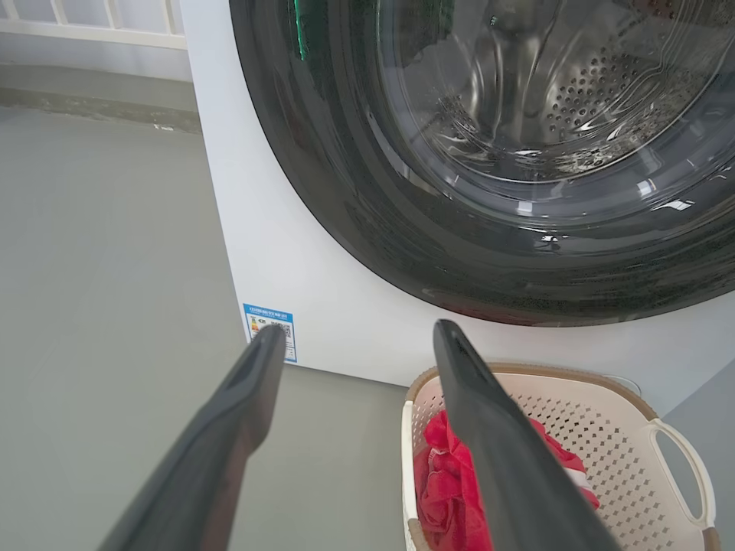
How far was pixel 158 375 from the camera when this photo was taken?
1.781ft

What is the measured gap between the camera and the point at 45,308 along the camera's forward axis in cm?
61.0

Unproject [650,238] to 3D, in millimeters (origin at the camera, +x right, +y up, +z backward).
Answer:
(225, 29, -292)

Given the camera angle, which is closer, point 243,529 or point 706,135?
point 706,135

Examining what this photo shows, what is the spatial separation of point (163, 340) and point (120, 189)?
0.490 metres

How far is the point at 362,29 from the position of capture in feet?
0.815

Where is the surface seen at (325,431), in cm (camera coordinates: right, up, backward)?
(-5.6, -20.7, -50.1)

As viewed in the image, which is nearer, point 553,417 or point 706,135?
point 706,135

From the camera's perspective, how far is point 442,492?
0.389 metres

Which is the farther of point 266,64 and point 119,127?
point 119,127

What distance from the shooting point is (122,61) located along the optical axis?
1029mm

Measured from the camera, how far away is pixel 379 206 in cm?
30.3

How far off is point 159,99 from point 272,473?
3.284 ft

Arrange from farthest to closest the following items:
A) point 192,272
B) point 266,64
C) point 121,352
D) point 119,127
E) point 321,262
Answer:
point 119,127
point 192,272
point 121,352
point 321,262
point 266,64

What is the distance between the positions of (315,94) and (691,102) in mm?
272

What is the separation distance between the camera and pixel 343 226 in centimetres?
31.4

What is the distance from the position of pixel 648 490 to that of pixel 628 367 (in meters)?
0.127

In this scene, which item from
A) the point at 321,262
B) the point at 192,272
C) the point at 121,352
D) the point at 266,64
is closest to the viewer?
the point at 266,64

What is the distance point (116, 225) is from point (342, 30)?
2.418 ft

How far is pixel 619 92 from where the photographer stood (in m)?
0.269

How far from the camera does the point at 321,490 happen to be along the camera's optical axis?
1.474ft

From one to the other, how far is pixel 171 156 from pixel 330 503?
928mm

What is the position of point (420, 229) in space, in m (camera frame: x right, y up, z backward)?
(0.044, 0.038, -0.313)
